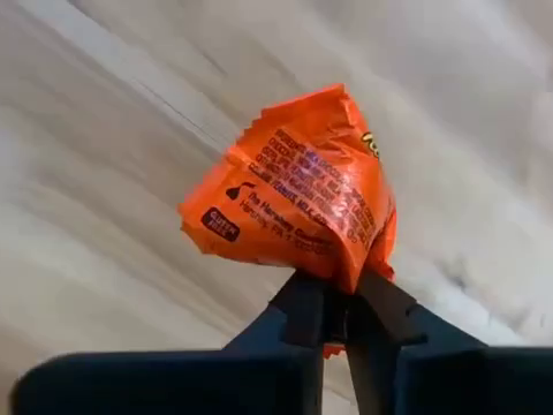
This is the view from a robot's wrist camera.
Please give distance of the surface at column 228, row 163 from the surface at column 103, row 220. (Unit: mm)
86 millimeters.
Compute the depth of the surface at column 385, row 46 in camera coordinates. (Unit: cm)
13.5 centimeters.
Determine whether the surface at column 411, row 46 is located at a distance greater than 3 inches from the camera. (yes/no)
Yes.
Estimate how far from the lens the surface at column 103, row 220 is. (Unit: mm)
151 millimeters.
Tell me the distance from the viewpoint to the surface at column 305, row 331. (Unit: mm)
63 millimeters.
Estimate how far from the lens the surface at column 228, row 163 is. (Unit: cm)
8.8 centimeters.
